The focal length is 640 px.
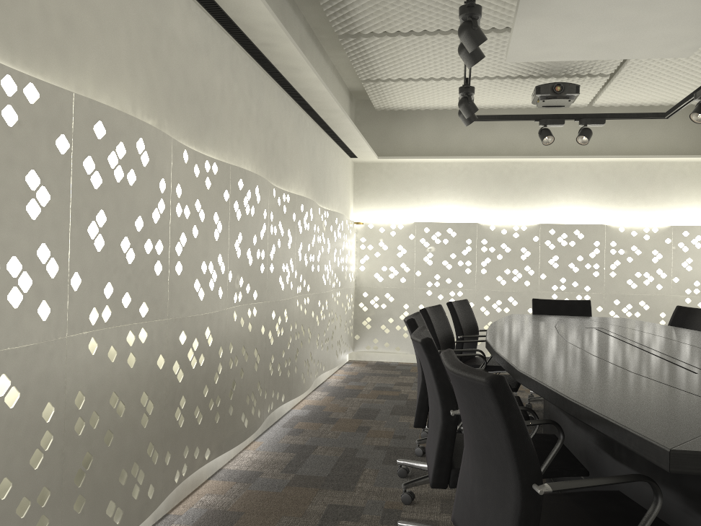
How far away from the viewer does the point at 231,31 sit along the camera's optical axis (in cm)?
292

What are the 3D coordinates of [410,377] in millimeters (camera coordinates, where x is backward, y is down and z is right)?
(-5582, 1000, 526)

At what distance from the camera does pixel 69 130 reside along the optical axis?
1697 mm

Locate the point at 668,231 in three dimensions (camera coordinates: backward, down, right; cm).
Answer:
(-592, -29, 295)

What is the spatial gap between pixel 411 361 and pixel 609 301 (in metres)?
1.97

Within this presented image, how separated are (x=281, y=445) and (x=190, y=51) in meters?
2.02

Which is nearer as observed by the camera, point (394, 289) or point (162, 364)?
point (162, 364)

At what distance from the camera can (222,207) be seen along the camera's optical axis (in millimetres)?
2807

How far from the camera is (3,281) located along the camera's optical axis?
4.75 feet

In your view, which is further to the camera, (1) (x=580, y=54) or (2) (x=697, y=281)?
(2) (x=697, y=281)

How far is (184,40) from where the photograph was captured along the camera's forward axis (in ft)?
8.25

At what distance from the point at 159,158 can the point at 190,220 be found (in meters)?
0.35

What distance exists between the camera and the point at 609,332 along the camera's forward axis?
323 centimetres

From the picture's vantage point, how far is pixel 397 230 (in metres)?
6.35

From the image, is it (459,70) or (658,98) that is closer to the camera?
(459,70)

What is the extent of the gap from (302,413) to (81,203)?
2.68 m

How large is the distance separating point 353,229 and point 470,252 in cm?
116

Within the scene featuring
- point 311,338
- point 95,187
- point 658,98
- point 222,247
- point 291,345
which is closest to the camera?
point 95,187

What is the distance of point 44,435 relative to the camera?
1.72 m

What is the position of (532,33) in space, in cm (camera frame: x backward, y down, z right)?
(-320, -115, 92)

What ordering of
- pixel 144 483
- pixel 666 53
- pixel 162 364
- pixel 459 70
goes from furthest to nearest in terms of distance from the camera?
pixel 459 70 → pixel 666 53 → pixel 162 364 → pixel 144 483

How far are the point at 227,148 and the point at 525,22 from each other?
1.55 meters

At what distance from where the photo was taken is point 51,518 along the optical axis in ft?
5.46
